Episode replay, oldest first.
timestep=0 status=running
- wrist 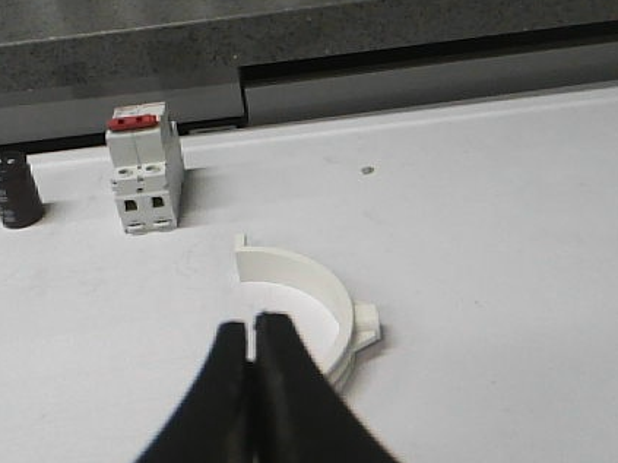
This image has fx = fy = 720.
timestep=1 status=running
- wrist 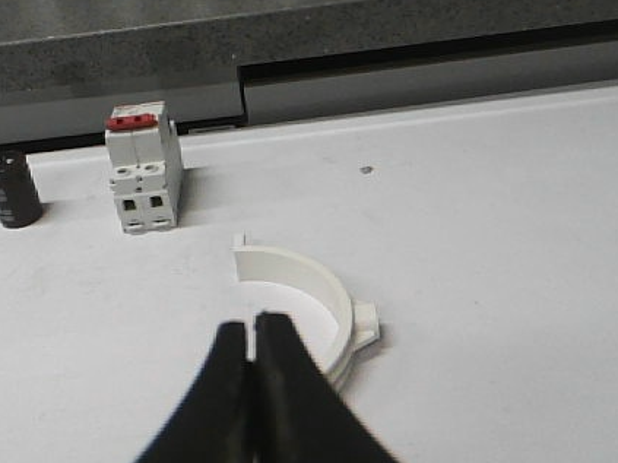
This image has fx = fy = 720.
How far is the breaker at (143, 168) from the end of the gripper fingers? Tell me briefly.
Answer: Approximately 349 mm.
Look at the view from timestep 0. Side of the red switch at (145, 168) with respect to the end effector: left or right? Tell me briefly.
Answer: From what I can see, left.
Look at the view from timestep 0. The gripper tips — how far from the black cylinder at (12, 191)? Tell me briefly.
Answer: That's about 402 mm.
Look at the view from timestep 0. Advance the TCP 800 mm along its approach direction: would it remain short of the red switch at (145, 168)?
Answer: No.
